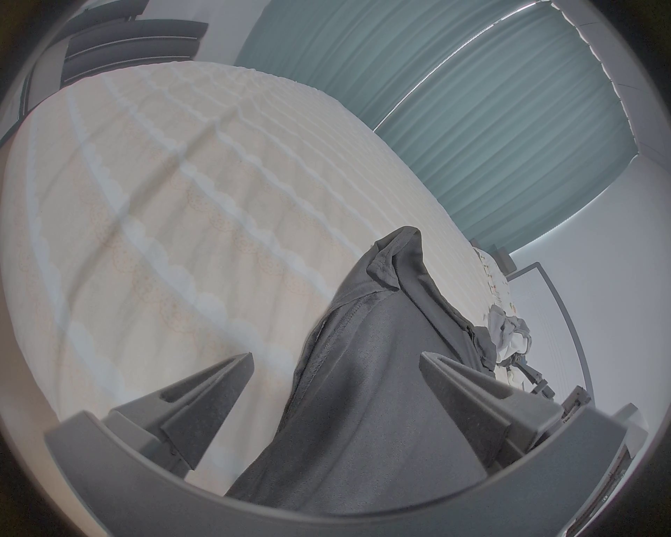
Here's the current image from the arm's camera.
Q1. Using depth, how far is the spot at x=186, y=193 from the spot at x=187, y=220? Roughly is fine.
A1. The straight-line distance between the spot at x=186, y=193 and the spot at x=187, y=220 is 3 centimeters.

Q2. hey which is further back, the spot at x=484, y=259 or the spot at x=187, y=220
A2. Checking the spot at x=484, y=259 against the spot at x=187, y=220, the farther from the camera turns out to be the spot at x=484, y=259.

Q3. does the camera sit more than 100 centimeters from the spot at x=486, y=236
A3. Yes.

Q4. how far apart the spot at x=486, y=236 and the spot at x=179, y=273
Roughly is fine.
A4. A string stretched from the spot at x=486, y=236 to the spot at x=179, y=273 would measure 205 centimeters.

